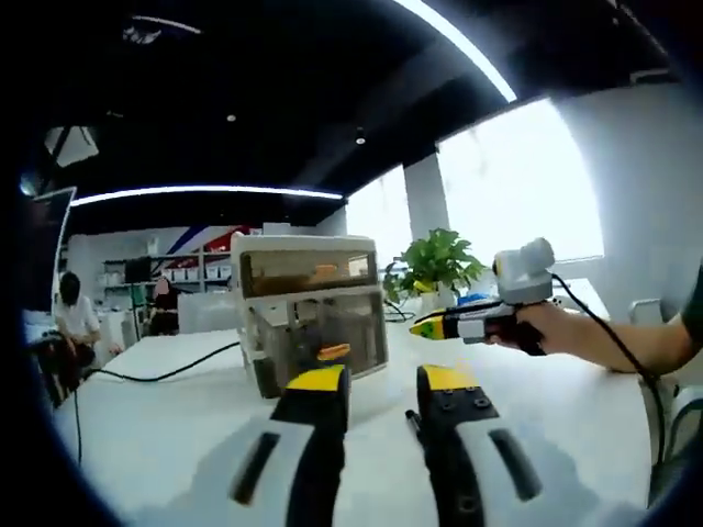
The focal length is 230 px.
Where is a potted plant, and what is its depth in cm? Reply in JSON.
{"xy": [441, 264], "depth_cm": 91.2}
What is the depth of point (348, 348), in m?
0.221
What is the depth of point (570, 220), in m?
1.535
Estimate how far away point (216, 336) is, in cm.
69.2
